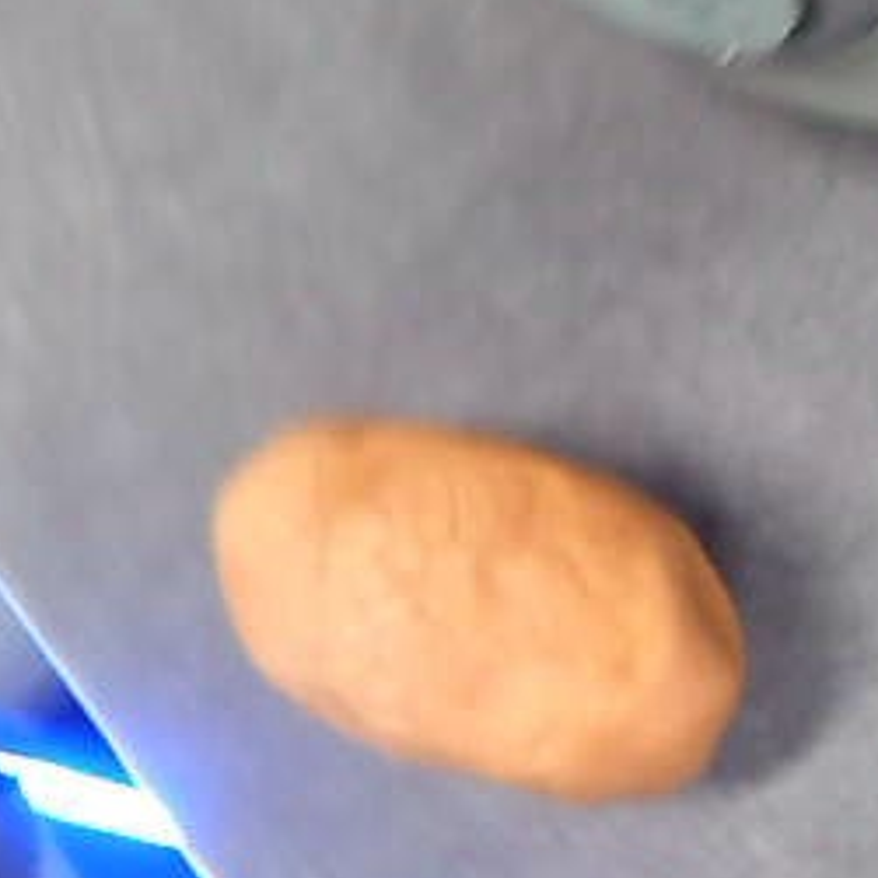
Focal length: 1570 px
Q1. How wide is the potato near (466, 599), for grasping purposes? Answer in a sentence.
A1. Edge to edge, the potato near (466, 599) spans 5.1 centimetres.

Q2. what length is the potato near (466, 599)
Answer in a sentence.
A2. In the real world, the longest dimension of the potato near (466, 599) is about 9.0 centimetres.

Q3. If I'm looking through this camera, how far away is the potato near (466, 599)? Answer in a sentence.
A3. From where the picture was taken, the potato near (466, 599) is about 24.0 centimetres away.

